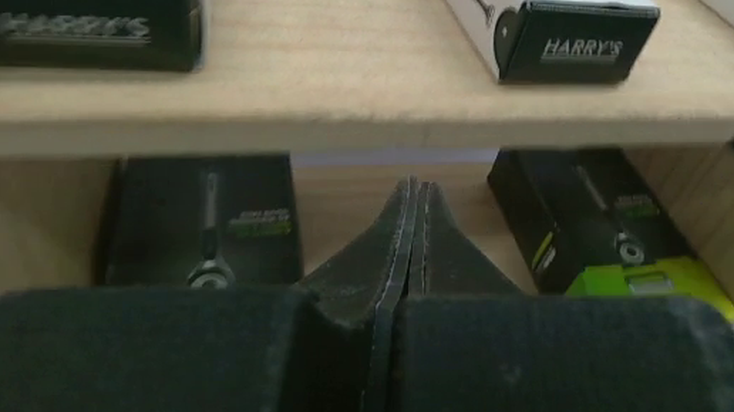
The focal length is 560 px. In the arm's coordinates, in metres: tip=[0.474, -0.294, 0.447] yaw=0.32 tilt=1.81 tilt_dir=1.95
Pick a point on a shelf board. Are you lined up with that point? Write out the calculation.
Shelf board: at (342, 51)
Spot straight below the gripper: (420, 196)
Gap right in the picture: about -0.030 m
Gap up in the picture: about 0.058 m
Picture right, in the arm's axes = (cos(yaw), sin(yaw)) = (cos(0.32), sin(0.32)) = (0.949, 0.315)
Picture up, in the arm's axes = (-sin(yaw), cos(yaw)) = (-0.315, 0.949)
Move = gap right * picture right + gap up * picture up = -0.030 * (0.949, 0.315) + 0.058 * (-0.315, 0.949) = (-0.047, 0.046) m
New position = tip + move = (0.474, -0.294) + (-0.047, 0.046) = (0.427, -0.248) m
Distance to move = sqrt((-0.047)^2 + 0.046^2) = 0.066 m
Lined up (within 0.02 m)? 0.066 >= 0.02, so no
